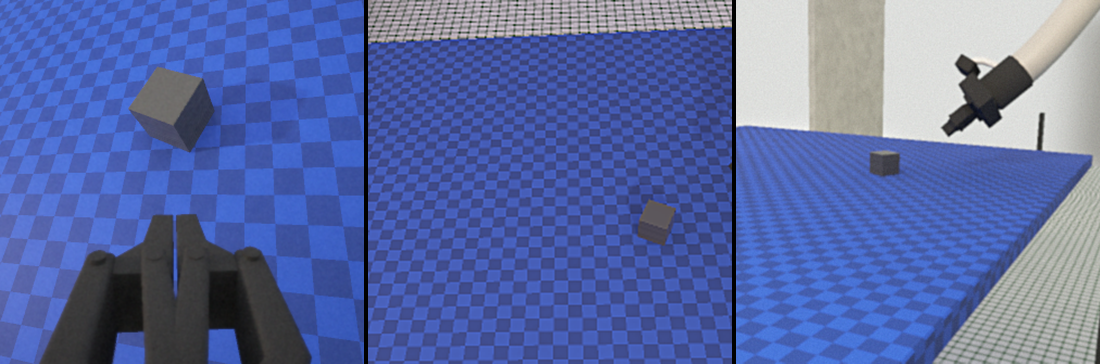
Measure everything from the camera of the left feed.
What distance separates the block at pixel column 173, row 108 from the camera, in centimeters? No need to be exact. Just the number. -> 18
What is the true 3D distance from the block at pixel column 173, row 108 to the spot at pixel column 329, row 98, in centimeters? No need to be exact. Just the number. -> 11
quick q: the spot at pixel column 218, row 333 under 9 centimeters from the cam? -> No.
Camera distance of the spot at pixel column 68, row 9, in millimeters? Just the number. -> 344
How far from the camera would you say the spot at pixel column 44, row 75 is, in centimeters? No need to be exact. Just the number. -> 31
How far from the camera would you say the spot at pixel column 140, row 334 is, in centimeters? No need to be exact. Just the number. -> 18
